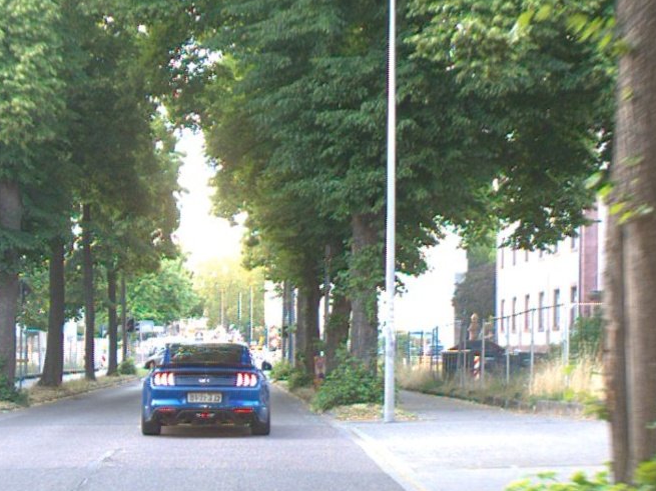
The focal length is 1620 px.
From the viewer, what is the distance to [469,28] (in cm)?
2915

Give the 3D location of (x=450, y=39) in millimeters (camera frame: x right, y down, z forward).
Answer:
(2210, -3557, 29659)

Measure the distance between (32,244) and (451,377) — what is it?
57.2 ft

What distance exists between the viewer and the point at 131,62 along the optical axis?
47.8 metres

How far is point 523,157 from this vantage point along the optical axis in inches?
1432

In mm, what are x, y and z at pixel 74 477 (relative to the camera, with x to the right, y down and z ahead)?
(-2549, 2226, 16106)

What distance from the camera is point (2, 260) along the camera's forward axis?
3843cm

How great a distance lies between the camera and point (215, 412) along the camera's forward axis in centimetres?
2284

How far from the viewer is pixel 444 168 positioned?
1311 inches

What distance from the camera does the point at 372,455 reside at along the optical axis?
779 inches

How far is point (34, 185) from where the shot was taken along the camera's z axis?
40.8m

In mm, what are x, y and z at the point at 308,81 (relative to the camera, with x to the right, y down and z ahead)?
(-395, -3222, 33637)

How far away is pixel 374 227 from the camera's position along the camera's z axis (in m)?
35.1
